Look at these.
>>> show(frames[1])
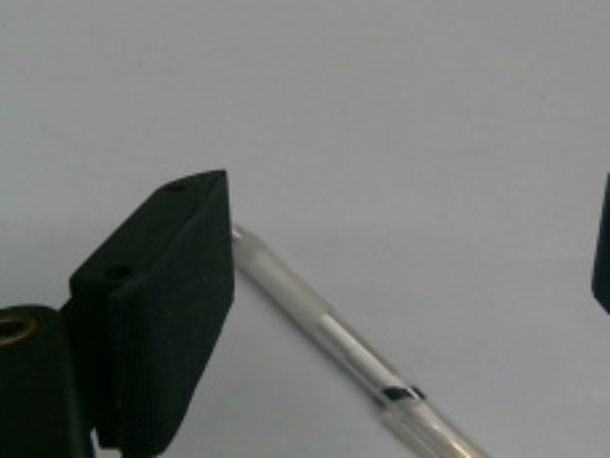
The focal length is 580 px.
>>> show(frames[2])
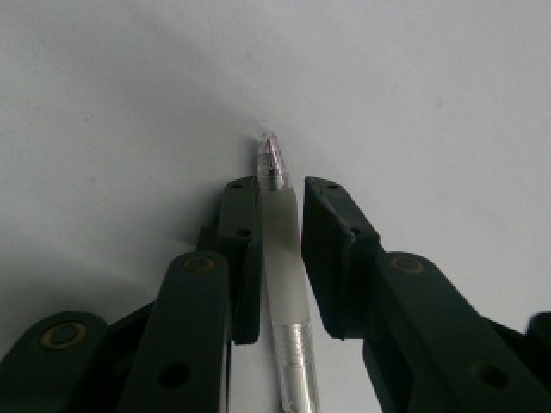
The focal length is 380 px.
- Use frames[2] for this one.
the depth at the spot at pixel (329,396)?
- 132 mm
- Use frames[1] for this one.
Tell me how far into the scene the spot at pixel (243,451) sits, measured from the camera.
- 178 mm
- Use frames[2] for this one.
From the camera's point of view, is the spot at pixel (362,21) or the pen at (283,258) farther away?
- the spot at pixel (362,21)
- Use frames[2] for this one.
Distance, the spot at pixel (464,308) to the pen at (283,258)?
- 45 mm
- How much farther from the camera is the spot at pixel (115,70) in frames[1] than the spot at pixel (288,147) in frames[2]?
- 121 mm
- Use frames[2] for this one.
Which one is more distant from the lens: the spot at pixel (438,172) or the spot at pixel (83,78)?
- the spot at pixel (438,172)
